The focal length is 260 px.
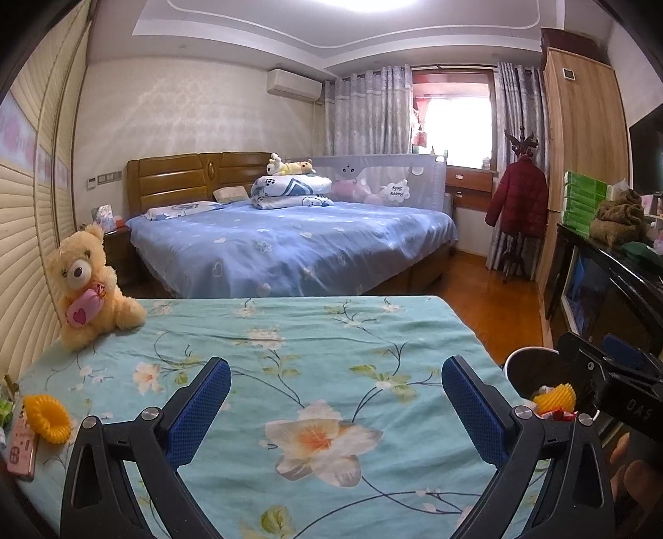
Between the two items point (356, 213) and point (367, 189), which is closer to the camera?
point (356, 213)

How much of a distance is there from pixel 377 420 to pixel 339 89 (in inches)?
143.26

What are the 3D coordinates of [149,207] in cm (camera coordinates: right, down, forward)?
(-161.3, -57.8, 182.6)

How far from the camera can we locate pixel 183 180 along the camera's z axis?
80.42 inches

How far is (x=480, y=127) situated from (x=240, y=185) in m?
2.766

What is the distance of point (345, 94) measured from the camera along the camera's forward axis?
2801mm

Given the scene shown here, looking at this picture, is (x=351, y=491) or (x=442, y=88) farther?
(x=442, y=88)

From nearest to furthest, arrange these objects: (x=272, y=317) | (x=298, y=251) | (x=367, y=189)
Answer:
1. (x=272, y=317)
2. (x=298, y=251)
3. (x=367, y=189)

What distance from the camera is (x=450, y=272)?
6.794 ft

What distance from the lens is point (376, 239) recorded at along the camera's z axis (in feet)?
3.194

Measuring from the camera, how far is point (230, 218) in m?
1.400

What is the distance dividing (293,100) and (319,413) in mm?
3523

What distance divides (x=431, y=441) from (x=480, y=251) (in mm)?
2702

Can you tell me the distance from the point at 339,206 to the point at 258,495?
6.336 feet

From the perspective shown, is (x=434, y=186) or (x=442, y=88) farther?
(x=442, y=88)

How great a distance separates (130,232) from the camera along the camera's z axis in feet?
5.132

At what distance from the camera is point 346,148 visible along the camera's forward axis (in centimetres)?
303.1

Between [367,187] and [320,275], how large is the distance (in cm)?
175.2

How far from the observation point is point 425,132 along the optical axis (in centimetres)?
279.6

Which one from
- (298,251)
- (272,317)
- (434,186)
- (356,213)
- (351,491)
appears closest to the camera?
(351,491)

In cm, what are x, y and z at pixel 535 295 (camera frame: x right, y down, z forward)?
(168.5, 18.2, 163.1)

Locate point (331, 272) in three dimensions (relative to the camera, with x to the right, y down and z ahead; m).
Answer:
(-0.001, 0.009, 0.749)

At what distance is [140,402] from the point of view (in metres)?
0.221
